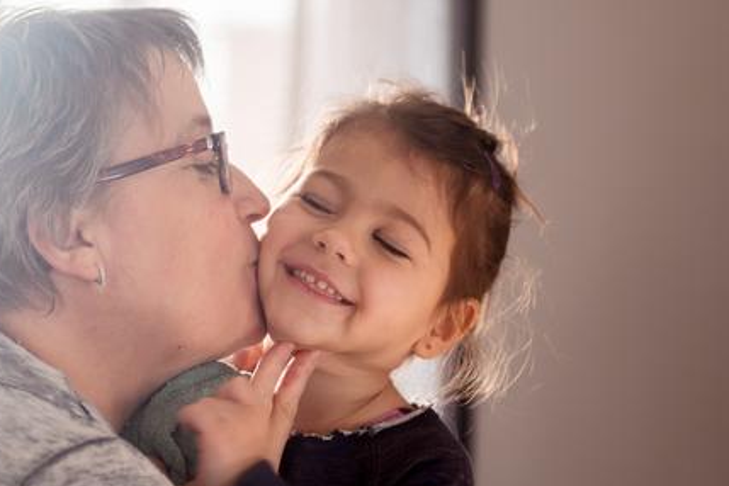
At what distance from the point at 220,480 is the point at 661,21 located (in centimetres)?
263

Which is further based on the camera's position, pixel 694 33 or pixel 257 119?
pixel 694 33

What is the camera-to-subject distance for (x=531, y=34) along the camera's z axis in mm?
3417

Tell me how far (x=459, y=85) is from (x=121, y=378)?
2.09 metres

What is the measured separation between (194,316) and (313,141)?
1.66ft

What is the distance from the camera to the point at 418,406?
1608mm

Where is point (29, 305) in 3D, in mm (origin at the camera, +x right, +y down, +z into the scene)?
(-274, 51, 1200)

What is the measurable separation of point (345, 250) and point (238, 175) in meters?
0.20

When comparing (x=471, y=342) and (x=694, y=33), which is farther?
(x=694, y=33)

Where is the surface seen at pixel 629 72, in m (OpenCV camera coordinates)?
(0.62, -0.40, 3.56)

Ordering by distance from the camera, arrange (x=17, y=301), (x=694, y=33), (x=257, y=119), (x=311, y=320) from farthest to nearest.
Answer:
(x=694, y=33) > (x=257, y=119) > (x=311, y=320) > (x=17, y=301)

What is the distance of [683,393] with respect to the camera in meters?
3.62

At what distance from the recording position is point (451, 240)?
5.53 ft

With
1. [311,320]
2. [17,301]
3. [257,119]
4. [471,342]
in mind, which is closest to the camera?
[17,301]

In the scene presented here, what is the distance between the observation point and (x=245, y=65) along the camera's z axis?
305 cm

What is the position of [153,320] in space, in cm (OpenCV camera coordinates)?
(-18, 7, 127)

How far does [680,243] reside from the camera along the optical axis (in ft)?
11.9

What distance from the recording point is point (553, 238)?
11.2ft

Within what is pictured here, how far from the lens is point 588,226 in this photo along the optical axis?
3.48 m

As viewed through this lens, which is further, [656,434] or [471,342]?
[656,434]

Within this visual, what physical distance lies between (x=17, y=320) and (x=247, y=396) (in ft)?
0.70

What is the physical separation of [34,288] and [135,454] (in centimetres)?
23

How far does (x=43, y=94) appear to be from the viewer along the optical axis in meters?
1.18
